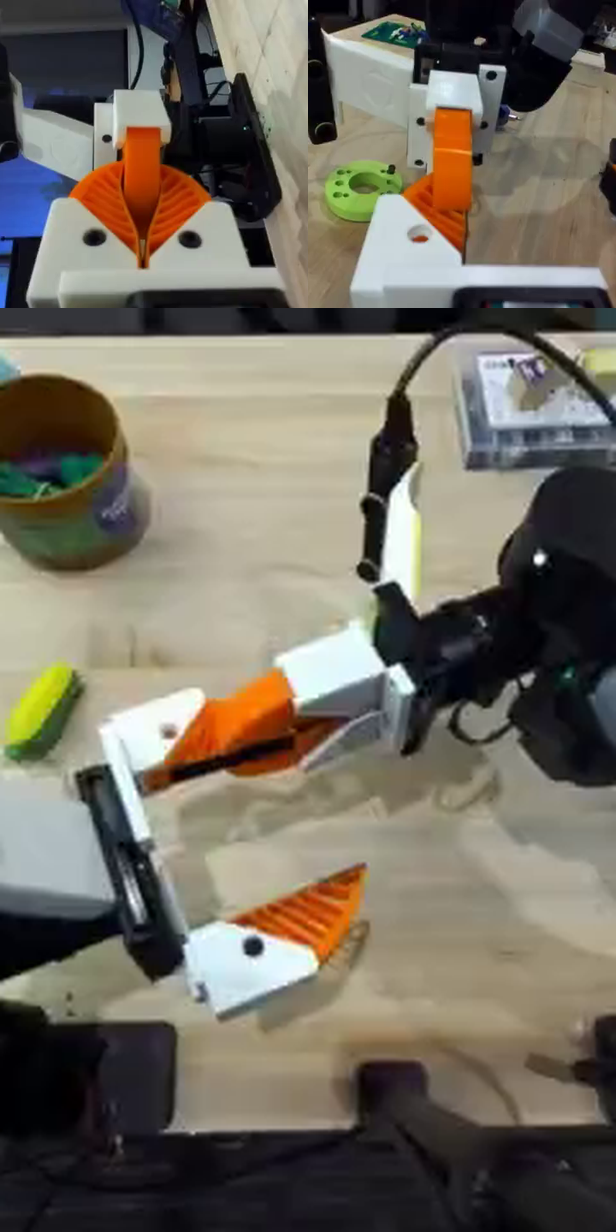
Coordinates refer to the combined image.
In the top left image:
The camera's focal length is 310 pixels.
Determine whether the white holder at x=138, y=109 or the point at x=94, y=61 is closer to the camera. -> white holder at x=138, y=109
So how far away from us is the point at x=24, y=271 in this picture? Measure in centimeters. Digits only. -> 138.4
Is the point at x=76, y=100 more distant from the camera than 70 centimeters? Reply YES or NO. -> NO.
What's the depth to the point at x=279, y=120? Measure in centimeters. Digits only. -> 34.4
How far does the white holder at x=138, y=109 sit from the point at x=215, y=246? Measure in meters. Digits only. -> 0.106
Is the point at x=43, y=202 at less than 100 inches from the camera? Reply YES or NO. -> YES.
